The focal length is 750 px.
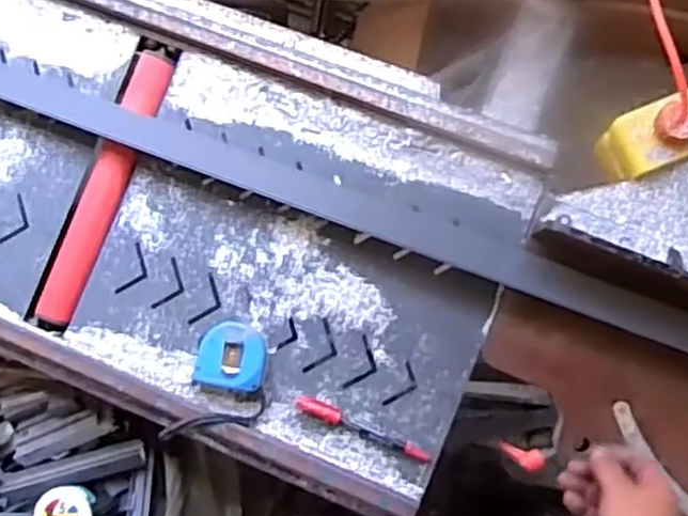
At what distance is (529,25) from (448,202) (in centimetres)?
21.7

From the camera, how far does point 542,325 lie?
0.74 meters

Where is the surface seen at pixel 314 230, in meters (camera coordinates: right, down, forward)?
(-0.030, -0.028, 0.773)

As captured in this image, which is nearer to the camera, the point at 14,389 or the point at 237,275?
the point at 237,275

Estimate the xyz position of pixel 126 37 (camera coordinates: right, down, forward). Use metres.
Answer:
(-0.235, -0.237, 0.812)

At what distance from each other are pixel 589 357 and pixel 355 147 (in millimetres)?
311

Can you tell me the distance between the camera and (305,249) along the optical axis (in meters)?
0.77

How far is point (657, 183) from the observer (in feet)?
2.41

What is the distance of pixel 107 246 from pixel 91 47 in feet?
0.71

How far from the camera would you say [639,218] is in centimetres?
73.0

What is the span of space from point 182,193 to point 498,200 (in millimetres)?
327

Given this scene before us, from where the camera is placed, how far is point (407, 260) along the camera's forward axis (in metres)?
0.76

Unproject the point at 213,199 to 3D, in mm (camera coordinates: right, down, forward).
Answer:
(-137, -61, 787)

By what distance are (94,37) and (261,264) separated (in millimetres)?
310

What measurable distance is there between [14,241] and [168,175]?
0.18 meters

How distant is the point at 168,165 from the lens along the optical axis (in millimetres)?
797

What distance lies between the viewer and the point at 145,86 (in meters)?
0.81

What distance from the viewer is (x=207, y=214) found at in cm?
78.8

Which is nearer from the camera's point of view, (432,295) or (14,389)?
(432,295)

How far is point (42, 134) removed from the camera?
0.81m
